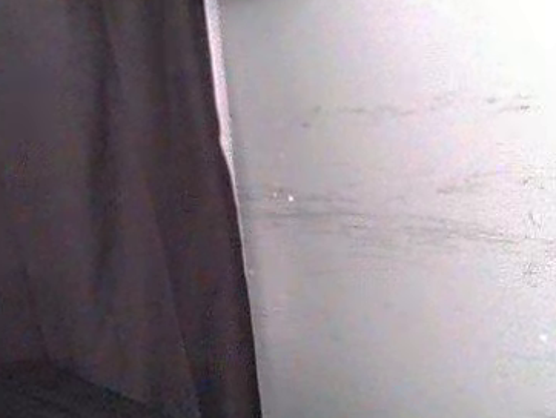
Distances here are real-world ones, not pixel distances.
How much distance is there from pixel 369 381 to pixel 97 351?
39.1 centimetres

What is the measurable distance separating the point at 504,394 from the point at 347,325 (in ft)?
0.684

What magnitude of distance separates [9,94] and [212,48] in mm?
285

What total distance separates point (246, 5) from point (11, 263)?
1.544 feet

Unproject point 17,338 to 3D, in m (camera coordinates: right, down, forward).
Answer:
(-0.367, 0.183, 0.806)

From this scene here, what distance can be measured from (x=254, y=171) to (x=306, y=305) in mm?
204

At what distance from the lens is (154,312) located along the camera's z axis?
885 mm

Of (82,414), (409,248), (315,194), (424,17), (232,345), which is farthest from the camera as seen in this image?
(232,345)

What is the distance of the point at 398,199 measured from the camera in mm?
741

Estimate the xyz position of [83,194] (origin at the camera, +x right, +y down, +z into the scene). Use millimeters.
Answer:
(-270, -21, 821)

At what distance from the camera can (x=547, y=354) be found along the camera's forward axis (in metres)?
0.665

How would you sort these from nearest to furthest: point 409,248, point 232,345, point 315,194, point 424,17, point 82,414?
1. point 82,414
2. point 424,17
3. point 409,248
4. point 315,194
5. point 232,345

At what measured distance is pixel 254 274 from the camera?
91.4 centimetres

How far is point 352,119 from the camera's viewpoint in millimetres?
761

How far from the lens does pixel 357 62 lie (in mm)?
743

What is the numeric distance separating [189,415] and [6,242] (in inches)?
15.08

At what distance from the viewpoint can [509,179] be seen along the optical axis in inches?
25.95

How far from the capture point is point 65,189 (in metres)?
0.808

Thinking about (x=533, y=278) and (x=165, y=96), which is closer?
(x=533, y=278)

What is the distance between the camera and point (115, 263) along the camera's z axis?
0.854 m

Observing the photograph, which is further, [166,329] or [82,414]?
[166,329]

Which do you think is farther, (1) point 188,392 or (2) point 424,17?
(1) point 188,392

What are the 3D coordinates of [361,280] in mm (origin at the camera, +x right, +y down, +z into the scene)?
(106, 93, 795)
